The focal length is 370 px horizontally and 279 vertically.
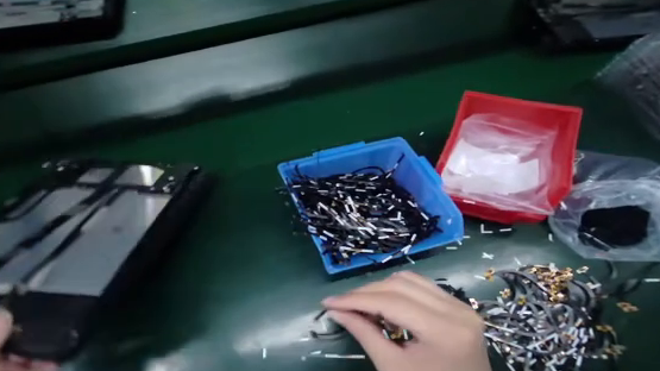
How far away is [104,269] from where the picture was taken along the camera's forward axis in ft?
0.804

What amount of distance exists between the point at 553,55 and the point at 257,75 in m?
0.378

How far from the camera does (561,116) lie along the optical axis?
1.203 feet

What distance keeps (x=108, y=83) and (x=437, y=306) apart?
1.867 feet

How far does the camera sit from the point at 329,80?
1.695 ft

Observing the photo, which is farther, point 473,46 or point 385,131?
point 473,46

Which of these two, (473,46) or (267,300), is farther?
(473,46)

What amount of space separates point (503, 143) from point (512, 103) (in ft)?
0.173

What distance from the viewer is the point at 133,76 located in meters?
0.540

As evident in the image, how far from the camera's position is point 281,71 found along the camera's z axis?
0.534 meters

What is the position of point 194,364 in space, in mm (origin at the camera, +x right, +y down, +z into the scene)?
(-112, 195, 276)

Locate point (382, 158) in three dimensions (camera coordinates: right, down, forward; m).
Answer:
(0.051, -0.033, 0.377)

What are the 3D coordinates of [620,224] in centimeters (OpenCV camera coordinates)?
(26.5, 4.9, 34.9)

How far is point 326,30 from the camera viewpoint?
598 mm

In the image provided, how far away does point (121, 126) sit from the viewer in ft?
1.504

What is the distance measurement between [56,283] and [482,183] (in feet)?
1.242

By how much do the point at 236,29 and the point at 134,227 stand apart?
0.462 metres

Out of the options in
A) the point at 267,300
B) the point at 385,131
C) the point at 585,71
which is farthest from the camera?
the point at 585,71

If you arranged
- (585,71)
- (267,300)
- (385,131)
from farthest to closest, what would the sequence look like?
(585,71)
(385,131)
(267,300)

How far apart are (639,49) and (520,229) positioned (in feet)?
0.926

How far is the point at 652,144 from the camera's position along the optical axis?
431 mm

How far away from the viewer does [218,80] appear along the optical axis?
526 mm
